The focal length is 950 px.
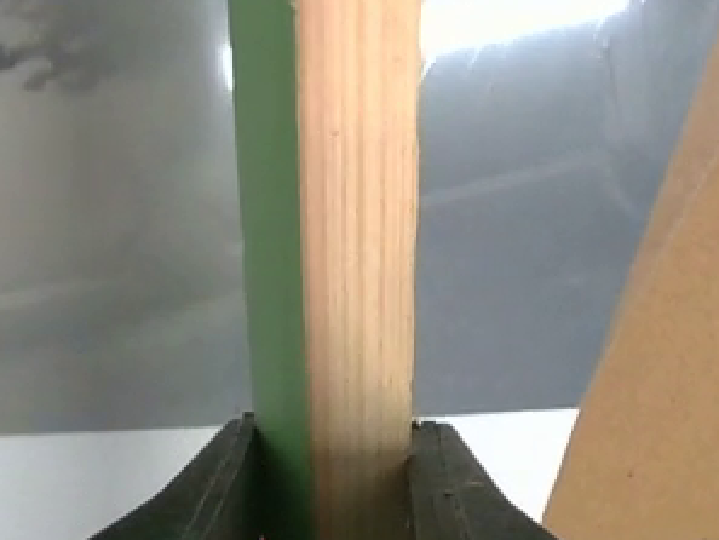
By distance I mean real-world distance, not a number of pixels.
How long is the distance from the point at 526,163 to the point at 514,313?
3.5cm

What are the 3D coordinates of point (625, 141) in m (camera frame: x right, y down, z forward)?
(0.056, -0.027, 0.198)

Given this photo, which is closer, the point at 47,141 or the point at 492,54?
the point at 47,141

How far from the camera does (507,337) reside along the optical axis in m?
0.209

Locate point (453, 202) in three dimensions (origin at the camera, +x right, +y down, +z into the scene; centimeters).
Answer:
(1.9, -1.3, 18.8)

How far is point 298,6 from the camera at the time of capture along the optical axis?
3.60 inches

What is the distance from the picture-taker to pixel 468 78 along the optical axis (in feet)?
0.580

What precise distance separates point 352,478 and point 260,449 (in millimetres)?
16

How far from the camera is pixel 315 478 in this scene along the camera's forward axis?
4.70 inches

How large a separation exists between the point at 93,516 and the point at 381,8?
0.132 meters

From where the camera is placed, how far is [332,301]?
108 millimetres

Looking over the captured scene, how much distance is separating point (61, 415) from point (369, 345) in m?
0.086

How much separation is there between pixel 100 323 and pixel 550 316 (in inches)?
3.87

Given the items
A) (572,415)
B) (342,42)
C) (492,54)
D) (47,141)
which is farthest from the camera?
(572,415)

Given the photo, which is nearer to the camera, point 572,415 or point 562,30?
point 562,30

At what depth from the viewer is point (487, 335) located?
0.207 m

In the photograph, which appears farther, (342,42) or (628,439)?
(628,439)

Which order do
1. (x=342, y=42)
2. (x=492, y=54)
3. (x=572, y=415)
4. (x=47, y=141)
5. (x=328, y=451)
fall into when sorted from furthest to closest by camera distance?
(x=572, y=415) → (x=492, y=54) → (x=47, y=141) → (x=328, y=451) → (x=342, y=42)

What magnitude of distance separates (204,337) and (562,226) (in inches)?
3.10

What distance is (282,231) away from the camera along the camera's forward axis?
107 millimetres

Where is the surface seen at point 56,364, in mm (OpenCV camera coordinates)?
(-54, 17, 170)

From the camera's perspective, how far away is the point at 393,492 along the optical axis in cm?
12.6

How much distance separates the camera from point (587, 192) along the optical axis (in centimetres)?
20.0
